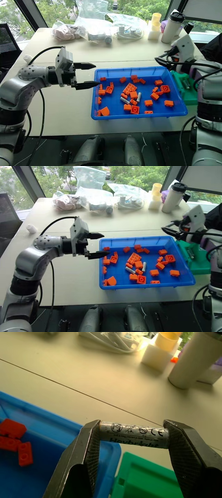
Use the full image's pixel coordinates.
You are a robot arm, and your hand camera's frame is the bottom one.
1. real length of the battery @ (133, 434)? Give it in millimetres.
45
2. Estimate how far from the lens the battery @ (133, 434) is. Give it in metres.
0.090
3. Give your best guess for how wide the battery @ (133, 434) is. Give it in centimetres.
1.3
